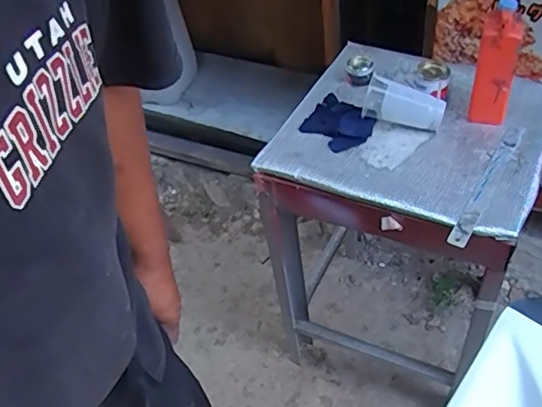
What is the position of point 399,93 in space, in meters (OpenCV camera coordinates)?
(0.250, -0.210, 1.030)

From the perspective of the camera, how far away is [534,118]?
3.435 ft

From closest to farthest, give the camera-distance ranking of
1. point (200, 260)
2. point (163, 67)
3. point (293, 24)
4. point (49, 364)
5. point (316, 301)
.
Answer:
1. point (49, 364)
2. point (163, 67)
3. point (316, 301)
4. point (200, 260)
5. point (293, 24)

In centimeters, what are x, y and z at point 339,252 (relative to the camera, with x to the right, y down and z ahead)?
(23.5, 16.7, 177.2)

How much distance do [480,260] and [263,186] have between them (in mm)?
427

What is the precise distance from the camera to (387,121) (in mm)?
1049

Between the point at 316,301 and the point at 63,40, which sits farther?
the point at 316,301

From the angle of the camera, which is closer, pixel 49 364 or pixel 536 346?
pixel 49 364

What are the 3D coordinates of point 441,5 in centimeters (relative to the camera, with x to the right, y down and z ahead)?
(41.6, -47.4, 130.3)

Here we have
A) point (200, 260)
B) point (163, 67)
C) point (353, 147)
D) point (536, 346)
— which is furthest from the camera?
point (200, 260)

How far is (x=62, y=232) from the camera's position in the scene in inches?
11.37

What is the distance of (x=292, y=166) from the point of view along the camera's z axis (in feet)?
3.313

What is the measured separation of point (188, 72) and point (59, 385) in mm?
1991

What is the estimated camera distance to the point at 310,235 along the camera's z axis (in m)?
1.852

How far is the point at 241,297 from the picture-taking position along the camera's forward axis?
68.48 inches

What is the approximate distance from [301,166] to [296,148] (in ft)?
0.219

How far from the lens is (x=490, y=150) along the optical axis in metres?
0.966

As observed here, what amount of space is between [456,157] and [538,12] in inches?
18.64

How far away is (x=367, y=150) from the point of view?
1015 mm

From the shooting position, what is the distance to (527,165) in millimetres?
919

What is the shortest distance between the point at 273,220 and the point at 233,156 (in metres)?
0.968

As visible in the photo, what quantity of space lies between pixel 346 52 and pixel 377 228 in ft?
1.527

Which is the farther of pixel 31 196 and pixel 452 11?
pixel 452 11
